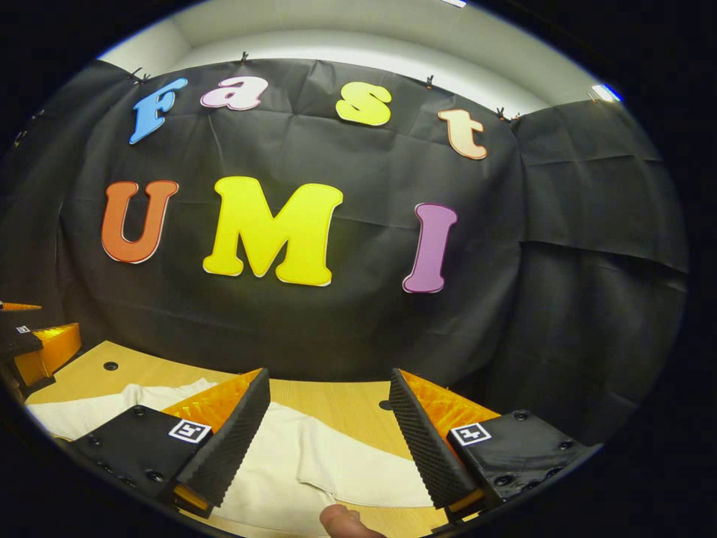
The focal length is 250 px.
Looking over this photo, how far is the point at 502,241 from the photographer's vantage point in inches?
33.62

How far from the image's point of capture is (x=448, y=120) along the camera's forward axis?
0.786m

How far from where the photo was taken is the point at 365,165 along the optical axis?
71.1 centimetres

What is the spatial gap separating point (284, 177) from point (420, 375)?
0.910m

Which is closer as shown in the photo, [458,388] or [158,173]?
[158,173]

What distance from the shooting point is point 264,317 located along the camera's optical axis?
0.661m

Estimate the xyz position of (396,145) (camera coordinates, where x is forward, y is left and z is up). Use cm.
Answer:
(74.2, -14.8, 49.4)

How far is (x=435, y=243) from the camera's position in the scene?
30.73 inches

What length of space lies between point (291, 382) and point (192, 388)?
0.291 m

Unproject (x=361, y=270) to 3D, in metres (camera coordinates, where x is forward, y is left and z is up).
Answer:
(0.723, -0.008, -0.006)

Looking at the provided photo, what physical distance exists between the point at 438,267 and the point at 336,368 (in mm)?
513

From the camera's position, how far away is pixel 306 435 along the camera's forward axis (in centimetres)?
39.2

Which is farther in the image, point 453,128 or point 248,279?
point 453,128

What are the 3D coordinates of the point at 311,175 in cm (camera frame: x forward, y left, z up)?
(66.9, 13.5, 32.1)

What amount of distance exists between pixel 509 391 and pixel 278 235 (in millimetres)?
1041

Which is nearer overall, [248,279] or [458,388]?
[248,279]

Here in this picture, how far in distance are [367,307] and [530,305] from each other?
2.118 ft

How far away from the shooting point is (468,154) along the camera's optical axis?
2.651ft

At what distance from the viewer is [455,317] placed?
83.1cm

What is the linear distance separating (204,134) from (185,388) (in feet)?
2.830

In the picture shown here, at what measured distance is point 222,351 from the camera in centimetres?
62.5
